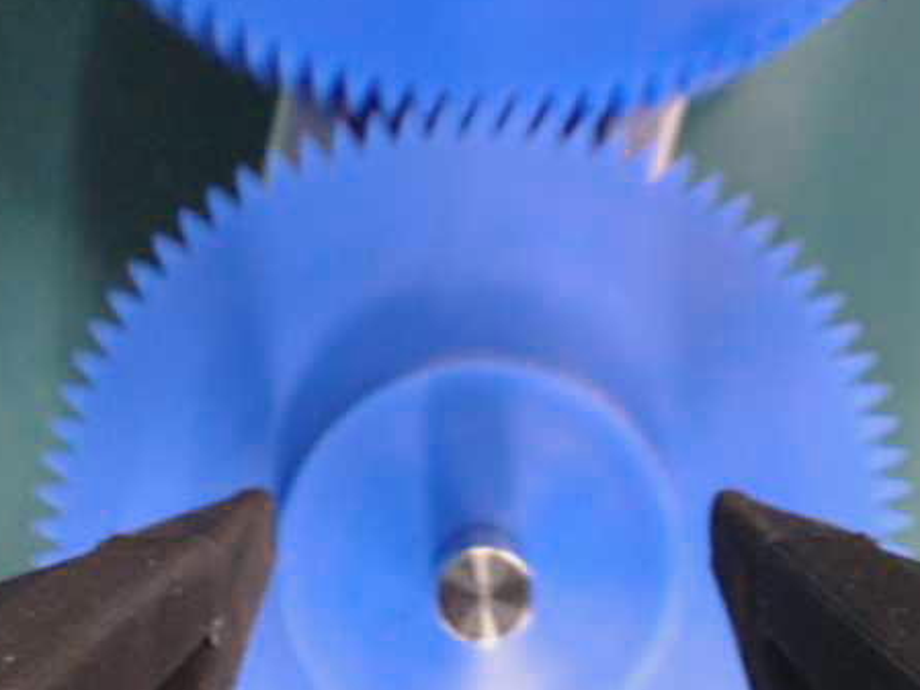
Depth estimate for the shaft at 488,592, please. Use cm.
16.1

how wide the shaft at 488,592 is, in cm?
1.2

